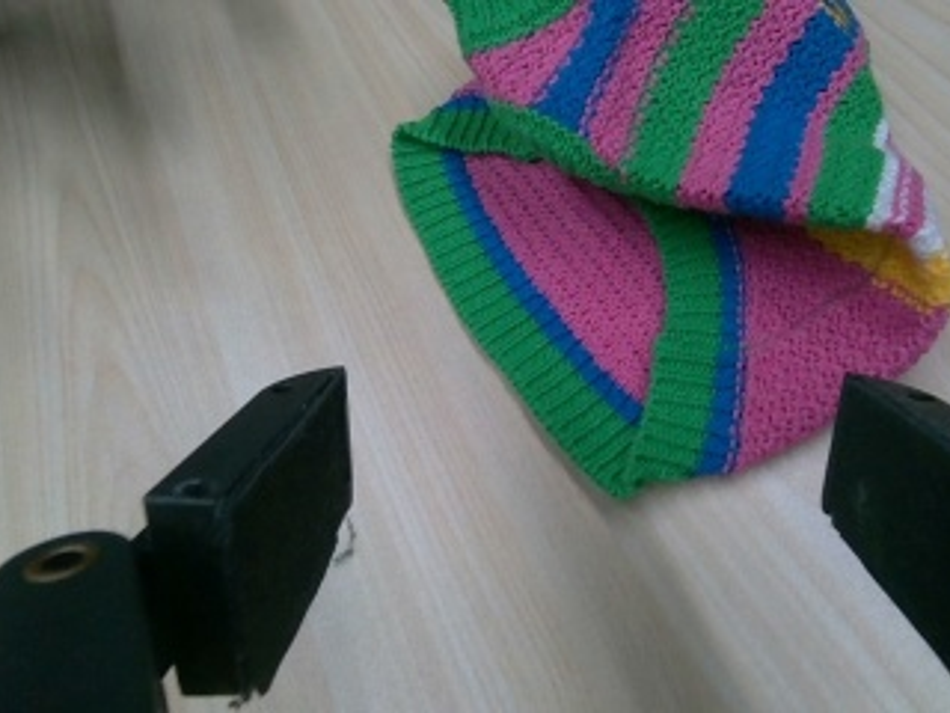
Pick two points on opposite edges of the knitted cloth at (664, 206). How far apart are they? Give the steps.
True span ~ 13.0 cm
Opposite edges: (450, 294), (882, 118)
Span in the image = sqrt((882 - 450)**2 + (294 - 118)**2) = 466 px
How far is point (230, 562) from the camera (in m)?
0.06
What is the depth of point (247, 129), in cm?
24.2
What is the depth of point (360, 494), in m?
0.18
